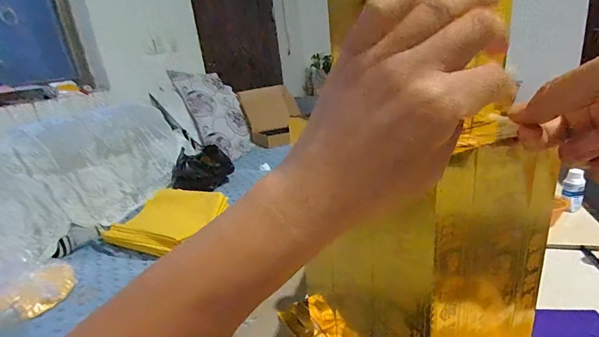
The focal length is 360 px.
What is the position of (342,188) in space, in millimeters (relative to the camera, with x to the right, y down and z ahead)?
(22, 10, 181)

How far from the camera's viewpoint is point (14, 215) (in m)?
1.309

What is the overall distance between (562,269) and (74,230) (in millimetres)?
1700

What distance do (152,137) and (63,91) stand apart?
453mm

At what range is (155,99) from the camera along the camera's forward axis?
2310mm

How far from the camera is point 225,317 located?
199mm

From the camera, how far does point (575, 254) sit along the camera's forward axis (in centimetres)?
94.9

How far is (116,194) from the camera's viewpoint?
168.7 cm

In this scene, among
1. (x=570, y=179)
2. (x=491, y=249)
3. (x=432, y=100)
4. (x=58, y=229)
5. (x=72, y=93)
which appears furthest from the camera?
(x=72, y=93)

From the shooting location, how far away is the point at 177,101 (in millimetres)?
2356

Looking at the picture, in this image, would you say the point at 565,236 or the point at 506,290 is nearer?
the point at 506,290

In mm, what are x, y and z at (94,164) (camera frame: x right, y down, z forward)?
(-914, -14, 1708)

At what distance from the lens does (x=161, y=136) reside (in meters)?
2.087

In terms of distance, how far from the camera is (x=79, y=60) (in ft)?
7.020

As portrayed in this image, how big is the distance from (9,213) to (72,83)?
3.126 feet

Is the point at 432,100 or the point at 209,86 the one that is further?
the point at 209,86

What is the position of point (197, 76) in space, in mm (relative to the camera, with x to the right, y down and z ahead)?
(-687, -620, 2570)

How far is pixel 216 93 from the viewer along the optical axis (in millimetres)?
2449

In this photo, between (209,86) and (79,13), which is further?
(209,86)

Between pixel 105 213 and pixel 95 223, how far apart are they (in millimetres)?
74

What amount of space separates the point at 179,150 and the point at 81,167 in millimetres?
511

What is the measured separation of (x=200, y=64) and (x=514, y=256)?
2756 millimetres

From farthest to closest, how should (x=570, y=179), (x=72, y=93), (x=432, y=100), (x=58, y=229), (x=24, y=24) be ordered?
(x=24, y=24) > (x=72, y=93) > (x=58, y=229) > (x=570, y=179) > (x=432, y=100)
